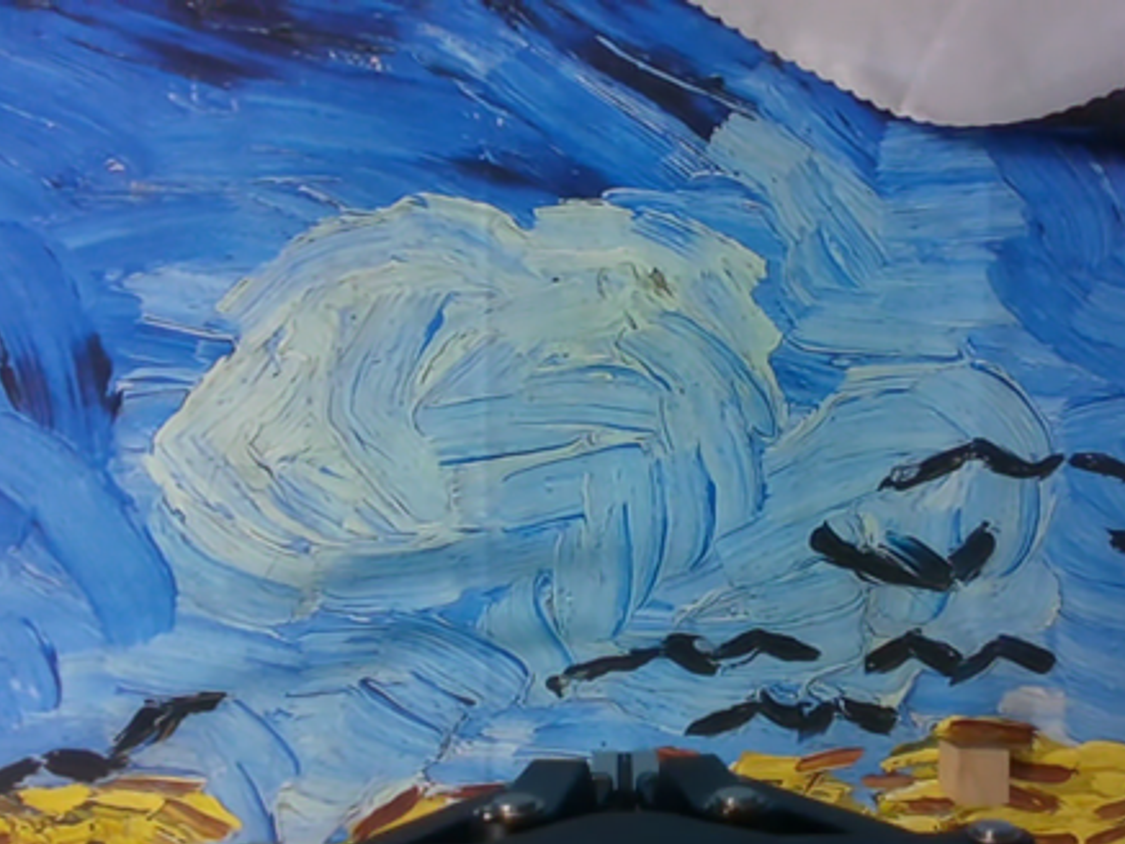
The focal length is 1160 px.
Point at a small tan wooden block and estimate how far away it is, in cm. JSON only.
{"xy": [974, 768], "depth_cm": 42.4}
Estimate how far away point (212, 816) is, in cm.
40.5
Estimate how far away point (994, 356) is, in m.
0.45
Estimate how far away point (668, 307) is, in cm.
43.2
